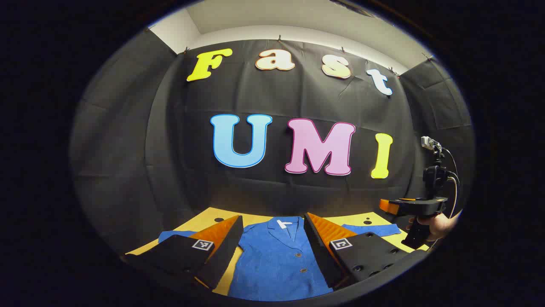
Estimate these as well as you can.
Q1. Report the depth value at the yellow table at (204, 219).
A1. 54.8 cm.

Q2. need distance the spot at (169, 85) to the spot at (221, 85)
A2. 41.8 cm.

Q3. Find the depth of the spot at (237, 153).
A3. 63.7 cm.

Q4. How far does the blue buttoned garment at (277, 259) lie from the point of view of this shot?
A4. 31.2 cm.

